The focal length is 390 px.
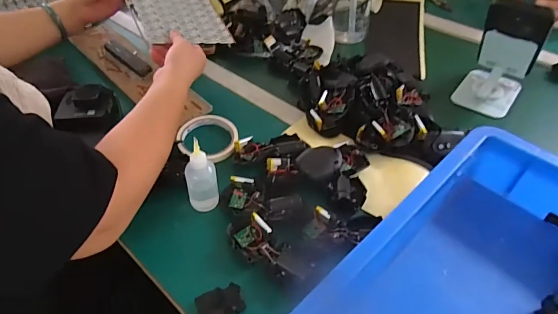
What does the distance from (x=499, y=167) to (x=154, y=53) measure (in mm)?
495

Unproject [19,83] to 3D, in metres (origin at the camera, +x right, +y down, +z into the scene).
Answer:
(-0.278, -0.078, 0.383)

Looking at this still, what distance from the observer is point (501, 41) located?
644 mm

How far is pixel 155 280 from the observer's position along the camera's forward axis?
0.44 metres

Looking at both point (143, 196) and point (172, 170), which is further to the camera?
point (172, 170)

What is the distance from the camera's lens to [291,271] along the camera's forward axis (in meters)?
0.44

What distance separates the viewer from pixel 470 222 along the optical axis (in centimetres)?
50.4

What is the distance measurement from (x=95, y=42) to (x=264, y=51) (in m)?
0.35

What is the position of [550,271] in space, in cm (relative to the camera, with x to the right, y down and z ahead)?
(28.8, 12.1, 46.8)

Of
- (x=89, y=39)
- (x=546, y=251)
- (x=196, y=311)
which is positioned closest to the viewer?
(x=196, y=311)

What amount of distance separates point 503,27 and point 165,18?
522 mm

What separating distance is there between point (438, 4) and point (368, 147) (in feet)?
1.77

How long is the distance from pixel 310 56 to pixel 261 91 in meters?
0.15

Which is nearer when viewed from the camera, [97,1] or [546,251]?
[546,251]

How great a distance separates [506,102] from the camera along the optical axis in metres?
0.69

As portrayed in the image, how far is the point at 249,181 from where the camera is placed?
49.8cm

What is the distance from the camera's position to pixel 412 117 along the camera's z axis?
22.96 inches

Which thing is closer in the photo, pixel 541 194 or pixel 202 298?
pixel 202 298

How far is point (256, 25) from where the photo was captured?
78.1cm

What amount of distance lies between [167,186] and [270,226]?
156 millimetres

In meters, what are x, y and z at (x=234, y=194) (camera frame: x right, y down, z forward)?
(-0.060, 0.048, 0.509)

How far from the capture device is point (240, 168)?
0.54 m

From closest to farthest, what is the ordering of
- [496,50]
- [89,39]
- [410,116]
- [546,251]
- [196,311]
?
[196,311] < [546,251] < [410,116] < [496,50] < [89,39]
